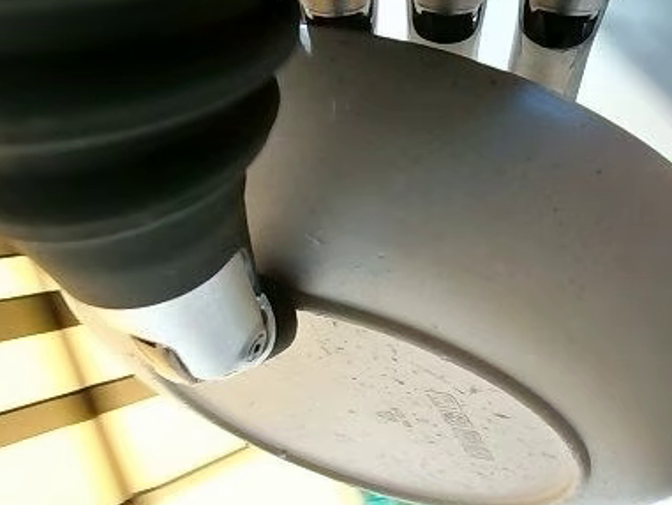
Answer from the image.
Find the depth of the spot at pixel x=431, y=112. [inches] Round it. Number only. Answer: 4
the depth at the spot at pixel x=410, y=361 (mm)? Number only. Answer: 117
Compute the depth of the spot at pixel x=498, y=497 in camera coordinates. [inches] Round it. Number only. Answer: 7
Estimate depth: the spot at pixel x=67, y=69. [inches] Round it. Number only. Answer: 2
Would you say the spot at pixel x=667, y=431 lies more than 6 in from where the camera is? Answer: no
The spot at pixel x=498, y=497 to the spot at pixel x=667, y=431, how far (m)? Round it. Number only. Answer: 0.08
